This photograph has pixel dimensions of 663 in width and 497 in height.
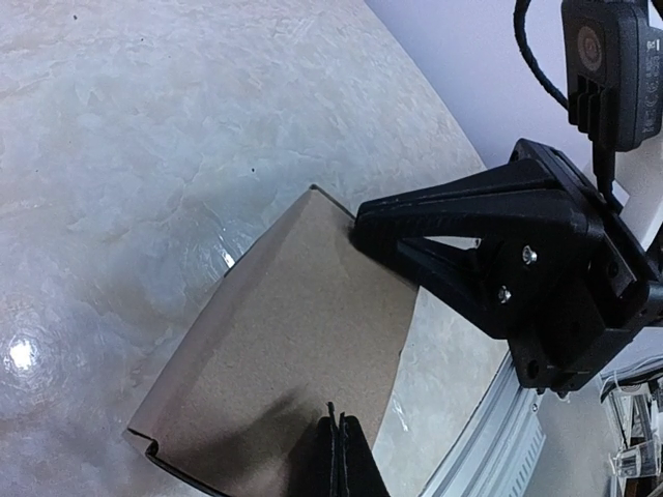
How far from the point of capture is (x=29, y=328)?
131 millimetres

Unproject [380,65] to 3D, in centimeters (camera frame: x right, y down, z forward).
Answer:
(6.9, -26.4, 48.0)

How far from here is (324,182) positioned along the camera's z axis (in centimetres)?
29.8

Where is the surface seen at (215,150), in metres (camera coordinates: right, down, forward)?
(-0.082, -0.070, 0.244)

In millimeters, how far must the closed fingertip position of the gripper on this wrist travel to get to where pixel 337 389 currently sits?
13

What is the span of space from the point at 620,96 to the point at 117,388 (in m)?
0.231

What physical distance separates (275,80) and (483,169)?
379mm

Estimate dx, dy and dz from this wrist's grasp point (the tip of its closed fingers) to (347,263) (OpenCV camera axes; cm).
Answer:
(0.4, -4.6, 3.5)

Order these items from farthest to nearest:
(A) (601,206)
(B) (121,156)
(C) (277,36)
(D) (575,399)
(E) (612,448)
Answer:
(E) (612,448) → (D) (575,399) → (C) (277,36) → (B) (121,156) → (A) (601,206)

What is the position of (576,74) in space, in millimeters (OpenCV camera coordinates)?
(83, -60, 96)

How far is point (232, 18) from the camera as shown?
0.323m

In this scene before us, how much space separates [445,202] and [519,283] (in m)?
0.041

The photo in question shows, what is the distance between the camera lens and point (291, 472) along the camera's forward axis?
8.6cm

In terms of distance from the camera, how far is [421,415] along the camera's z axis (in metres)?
0.257

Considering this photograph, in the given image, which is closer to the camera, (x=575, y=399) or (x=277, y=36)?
(x=277, y=36)

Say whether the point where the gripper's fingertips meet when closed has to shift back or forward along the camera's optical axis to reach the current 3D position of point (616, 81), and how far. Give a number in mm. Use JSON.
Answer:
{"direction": "back", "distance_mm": 19}

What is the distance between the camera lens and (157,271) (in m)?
0.187

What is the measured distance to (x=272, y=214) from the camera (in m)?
0.253

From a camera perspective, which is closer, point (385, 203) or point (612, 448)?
point (385, 203)

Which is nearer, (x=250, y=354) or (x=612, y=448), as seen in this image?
(x=250, y=354)

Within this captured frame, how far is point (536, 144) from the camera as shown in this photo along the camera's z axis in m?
0.148

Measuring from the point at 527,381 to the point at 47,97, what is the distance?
12.10 inches

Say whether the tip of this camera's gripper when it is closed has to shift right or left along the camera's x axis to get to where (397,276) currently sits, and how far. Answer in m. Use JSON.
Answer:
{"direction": "right", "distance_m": 0.024}

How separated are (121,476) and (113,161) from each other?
177 mm

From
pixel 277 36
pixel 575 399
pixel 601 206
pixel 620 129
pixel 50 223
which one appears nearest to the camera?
pixel 620 129

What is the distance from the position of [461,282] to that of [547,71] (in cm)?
56.2

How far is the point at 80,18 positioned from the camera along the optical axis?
20.8 centimetres
